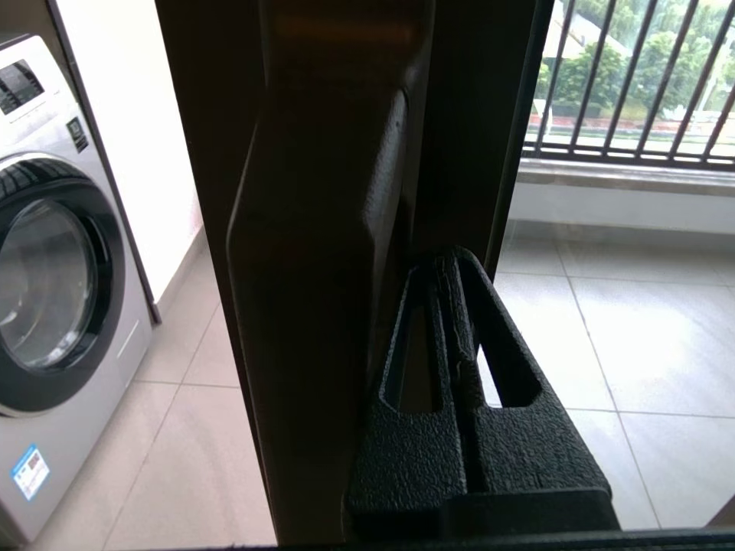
- Say the depth of the point at (529, 303).
- approximately 164.9cm
- Which is nearer to the camera, would you say: the point at (91, 112) or the point at (677, 170)?
- the point at (91, 112)
- how far away is the point at (664, 480) from the camera in this shot
- approximately 118.8cm
- What's farther from the viewpoint: the point at (93, 107) or the point at (0, 210)?
- the point at (93, 107)
- How far off is the point at (111, 61) from whoever took this picture?
- approximately 118.8cm
- How much distance lies between the point at (664, 480) and the point at (0, 210), point to point?
- approximately 152.9cm
